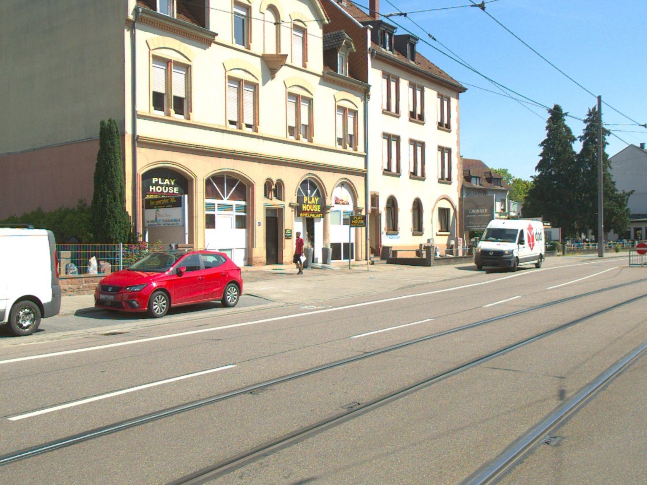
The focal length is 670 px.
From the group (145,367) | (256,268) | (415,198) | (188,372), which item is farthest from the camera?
(415,198)

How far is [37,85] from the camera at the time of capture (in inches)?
1062

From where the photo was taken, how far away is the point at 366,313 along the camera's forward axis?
52.7ft

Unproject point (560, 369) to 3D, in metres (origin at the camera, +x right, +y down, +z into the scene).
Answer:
(2.87, 1.46, 8.18)

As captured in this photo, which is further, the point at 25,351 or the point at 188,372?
the point at 25,351

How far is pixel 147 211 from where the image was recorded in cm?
2362

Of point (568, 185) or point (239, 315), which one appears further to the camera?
point (568, 185)

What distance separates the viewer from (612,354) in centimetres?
918

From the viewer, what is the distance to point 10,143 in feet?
92.5

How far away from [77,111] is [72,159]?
5.73 feet

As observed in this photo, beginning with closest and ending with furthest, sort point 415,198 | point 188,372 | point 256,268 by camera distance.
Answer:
point 188,372 → point 256,268 → point 415,198

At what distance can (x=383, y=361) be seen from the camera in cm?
886

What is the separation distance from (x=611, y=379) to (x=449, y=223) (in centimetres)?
3819

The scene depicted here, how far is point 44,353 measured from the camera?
10.8 m

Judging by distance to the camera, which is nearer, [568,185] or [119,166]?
[119,166]

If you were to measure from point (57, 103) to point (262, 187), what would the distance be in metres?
9.08

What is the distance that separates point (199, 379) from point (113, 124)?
17409 mm

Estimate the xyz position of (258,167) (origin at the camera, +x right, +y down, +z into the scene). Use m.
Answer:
(-2.87, -3.17, 29.45)

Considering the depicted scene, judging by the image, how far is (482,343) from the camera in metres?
10.3

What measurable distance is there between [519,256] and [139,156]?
19.8m

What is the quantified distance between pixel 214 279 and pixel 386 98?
972 inches

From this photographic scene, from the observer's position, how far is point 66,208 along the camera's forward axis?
2580cm

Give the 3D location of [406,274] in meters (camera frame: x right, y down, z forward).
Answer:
(3.72, 1.39, 30.08)
